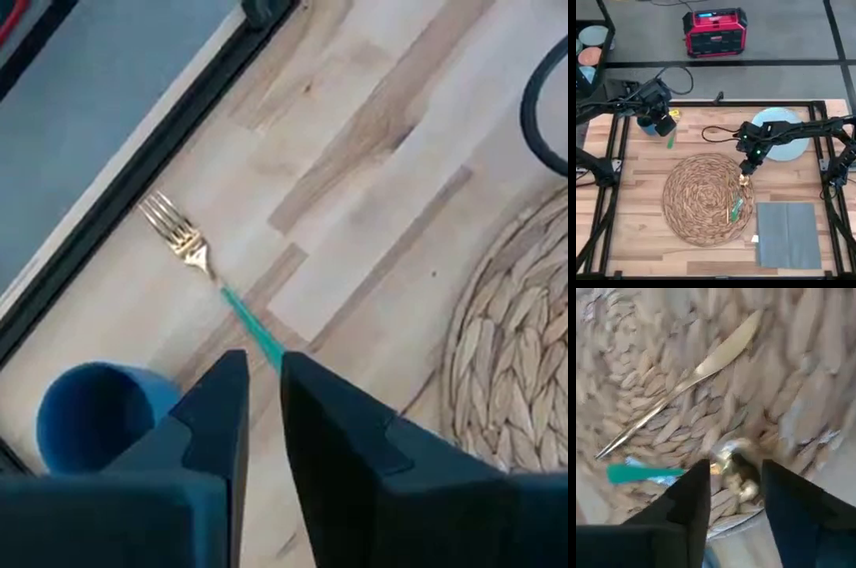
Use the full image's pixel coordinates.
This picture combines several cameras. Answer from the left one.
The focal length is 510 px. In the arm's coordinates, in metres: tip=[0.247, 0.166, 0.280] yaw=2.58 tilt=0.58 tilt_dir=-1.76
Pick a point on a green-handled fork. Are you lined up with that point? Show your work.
Green-handled fork: at (207, 268)
Going straight down, the gripper lands at: (330, 383)
Error right in the picture ≈ -0.092 m
Error up in the picture ≈ 0.090 m
Picture right, in the arm's axes = (cos(yaw), sin(yaw)) = (cos(2.58), sin(2.58)) = (-0.846, 0.533)
Picture up, in the arm's axes = (-sin(yaw), cos(yaw)) = (-0.533, -0.846)
Move = error right × picture right + error up × picture up = -0.092 × (-0.846, 0.533) + 0.090 × (-0.533, -0.846) = (0.030, -0.125) m
Target = tip + move = (0.247, 0.166) + (0.030, -0.125) = (0.277, 0.041) m
Distance to move = √(0.030² + (-0.125)²) = 0.129 m
Lined up (within 0.02 m)? 0.129 ≥ 0.02, so no
